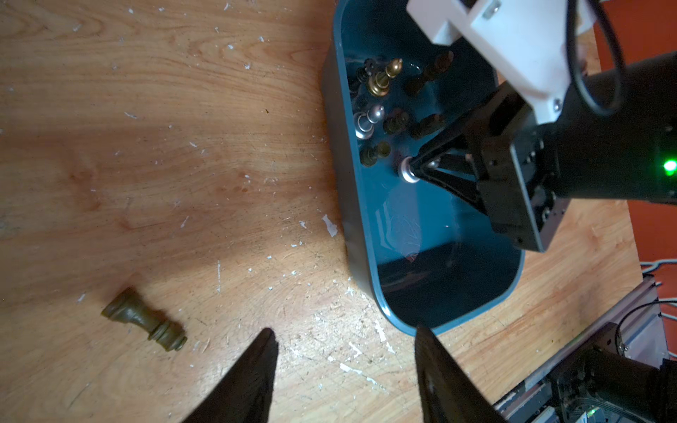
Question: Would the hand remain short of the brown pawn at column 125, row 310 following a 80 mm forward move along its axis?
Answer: No.

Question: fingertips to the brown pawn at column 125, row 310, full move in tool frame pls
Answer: Left 128 mm, then down 28 mm, then forward 36 mm.

